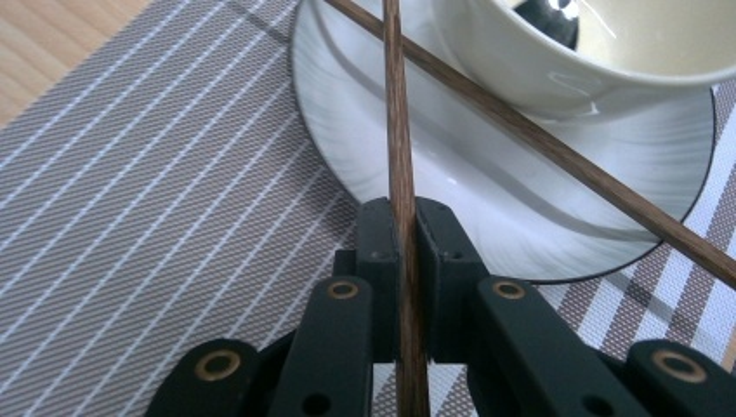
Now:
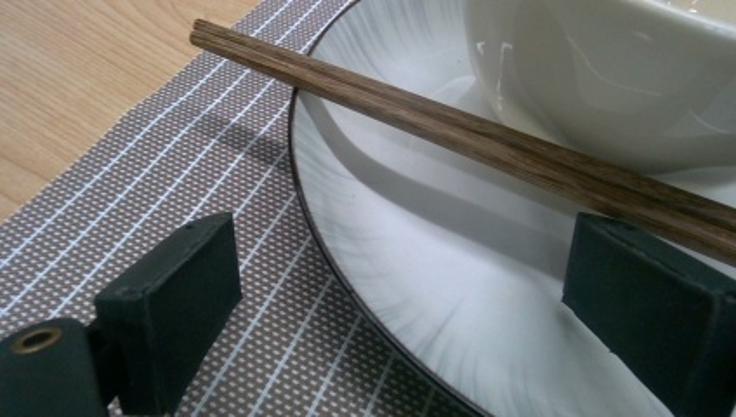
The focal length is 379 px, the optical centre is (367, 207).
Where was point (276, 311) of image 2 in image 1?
[267, 156]
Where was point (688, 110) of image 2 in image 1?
[523, 73]
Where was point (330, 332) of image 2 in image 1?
[301, 175]
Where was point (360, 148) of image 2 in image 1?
[342, 54]
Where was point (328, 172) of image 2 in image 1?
[315, 68]
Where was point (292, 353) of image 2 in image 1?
[275, 182]
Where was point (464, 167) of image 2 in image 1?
[414, 82]
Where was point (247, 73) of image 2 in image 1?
out of view
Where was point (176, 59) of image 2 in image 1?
out of view
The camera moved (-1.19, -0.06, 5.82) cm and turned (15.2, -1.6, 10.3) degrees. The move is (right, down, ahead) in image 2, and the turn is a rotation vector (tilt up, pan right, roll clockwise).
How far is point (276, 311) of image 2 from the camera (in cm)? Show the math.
Match in image 1: (267, 156)
Lens distortion: small
Corrected for the turn = (267, 156) rotated by (-15.2, 1.6, -10.3) degrees = (279, 274)
Parallax in y = 274 - 311 = -37 px
Pixels from centre = 274 - 207 = 67 px
Depth = (focal length × move down - pixels from centre × move ahead) / parallax = (379 × (-0.06) - 67 × 5.82) / (-37) = (-22.74 - 389.94) / (-37) = -412.68 / (-37) = 11.2 cm
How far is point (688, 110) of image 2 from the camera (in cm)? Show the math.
Match in image 1: (523, 73)
Lens distortion: small
Corrected for the turn = (523, 73) rotated by (-15.2, 1.6, -10.3) degrees = (509, 153)
Parallax in x = 509 - 688 = -179 px
Pixels from centre = 509 - 367 = 142 px
Depth = (focal length × move right - pixels from centre × move ahead) / parallax = (379 × (-1.19) - 142 × 5.82) / (-179) = (-451.01 - 826.44) / (-179) = -1277.45 / (-179) = 7.1 cm
